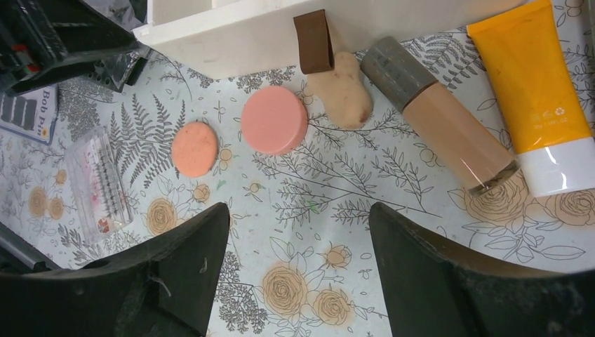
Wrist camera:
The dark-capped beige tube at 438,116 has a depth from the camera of 0.18 m.
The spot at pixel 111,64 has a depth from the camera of 0.33 m.
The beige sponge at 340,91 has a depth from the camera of 0.20 m.
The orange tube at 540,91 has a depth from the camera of 0.17 m.
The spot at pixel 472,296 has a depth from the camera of 0.06 m.
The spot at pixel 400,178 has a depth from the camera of 0.22 m.
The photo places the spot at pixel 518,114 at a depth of 0.18 m.
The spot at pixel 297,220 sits 0.25 m from the camera.
